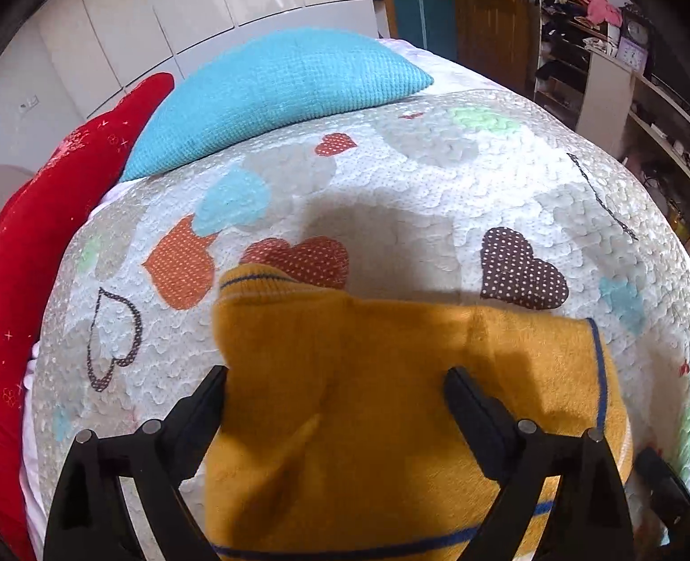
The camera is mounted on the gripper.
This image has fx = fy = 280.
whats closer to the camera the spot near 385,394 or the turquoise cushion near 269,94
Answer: the spot near 385,394
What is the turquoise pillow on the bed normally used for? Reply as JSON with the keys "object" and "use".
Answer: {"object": "turquoise pillow", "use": "resting the head on"}
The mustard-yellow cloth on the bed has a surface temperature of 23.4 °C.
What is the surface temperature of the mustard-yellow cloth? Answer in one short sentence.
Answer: The mustard-yellow cloth has a surface temperature of 23.4 °C.
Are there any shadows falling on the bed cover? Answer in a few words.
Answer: Yes, soft shadows are visible.
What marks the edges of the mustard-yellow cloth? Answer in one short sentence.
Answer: The mustard-yellow cloth has dark blue stripes along its edges.
